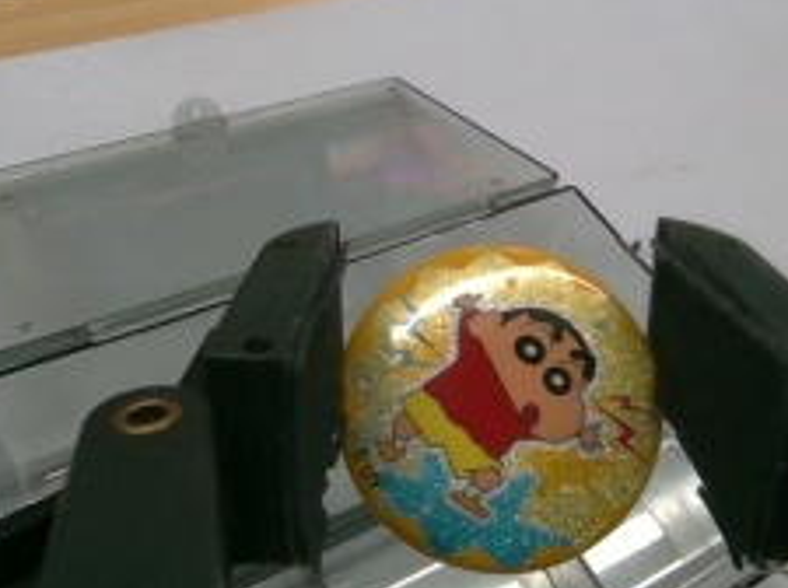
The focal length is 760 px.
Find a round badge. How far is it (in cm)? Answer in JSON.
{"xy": [506, 425], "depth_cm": 8.7}
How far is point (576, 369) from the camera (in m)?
0.090
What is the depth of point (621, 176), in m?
0.322
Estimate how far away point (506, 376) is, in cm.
8.9
